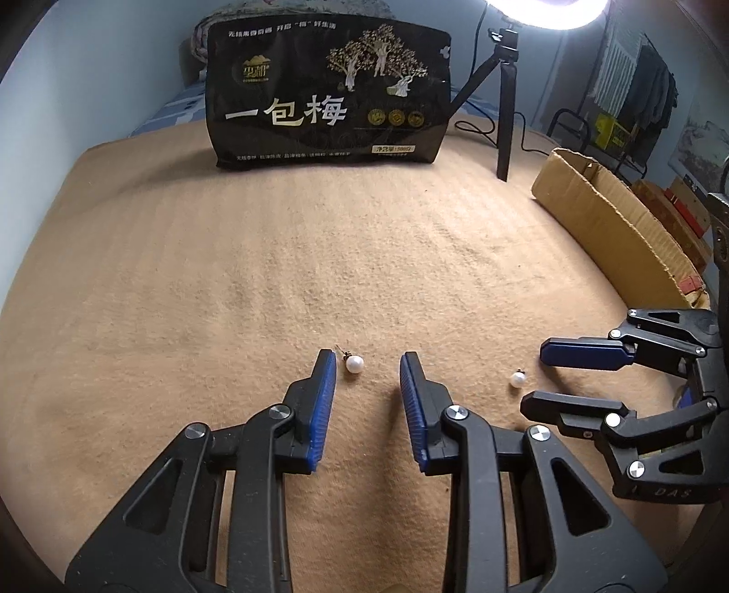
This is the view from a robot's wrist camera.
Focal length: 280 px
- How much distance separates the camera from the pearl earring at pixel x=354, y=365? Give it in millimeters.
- 129 millimeters
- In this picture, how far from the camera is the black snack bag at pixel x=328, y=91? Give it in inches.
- 8.3 inches
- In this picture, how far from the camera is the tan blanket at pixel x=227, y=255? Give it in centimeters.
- 16.5 centimeters
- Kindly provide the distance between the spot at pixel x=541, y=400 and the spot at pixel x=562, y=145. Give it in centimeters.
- 263.8 centimeters
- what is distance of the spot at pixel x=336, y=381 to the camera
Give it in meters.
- 0.127 meters
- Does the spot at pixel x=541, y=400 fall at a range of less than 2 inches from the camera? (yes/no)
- no
